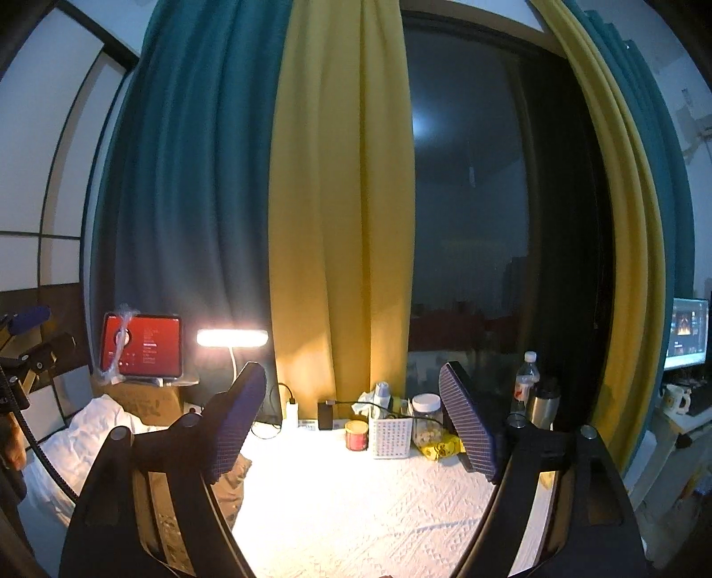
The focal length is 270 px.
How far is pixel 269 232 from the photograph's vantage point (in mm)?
602

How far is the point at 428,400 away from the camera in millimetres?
560

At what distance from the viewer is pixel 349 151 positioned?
23.25 inches

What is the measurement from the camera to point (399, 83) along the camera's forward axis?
0.461 meters

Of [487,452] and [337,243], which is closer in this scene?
[487,452]

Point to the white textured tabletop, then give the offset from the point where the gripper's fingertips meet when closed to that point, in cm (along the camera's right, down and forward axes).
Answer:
(356, 503), offset (0.6, 36.0, 27.2)

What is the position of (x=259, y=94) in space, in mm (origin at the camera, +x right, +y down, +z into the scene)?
(-243, -513, 556)

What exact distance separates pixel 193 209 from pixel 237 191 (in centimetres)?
12.4

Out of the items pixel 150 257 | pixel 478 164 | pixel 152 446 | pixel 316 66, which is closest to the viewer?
pixel 152 446

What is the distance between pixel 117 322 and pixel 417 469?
81.9 centimetres

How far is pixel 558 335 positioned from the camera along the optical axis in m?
0.764

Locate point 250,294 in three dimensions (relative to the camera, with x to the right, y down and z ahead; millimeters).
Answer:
(-240, 9, 615)

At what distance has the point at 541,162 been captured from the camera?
0.764 m

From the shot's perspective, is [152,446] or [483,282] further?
[483,282]

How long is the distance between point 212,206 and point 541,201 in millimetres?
1030

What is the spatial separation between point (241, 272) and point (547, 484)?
812 millimetres

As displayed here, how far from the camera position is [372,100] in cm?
51.3

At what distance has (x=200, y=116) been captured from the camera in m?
0.504
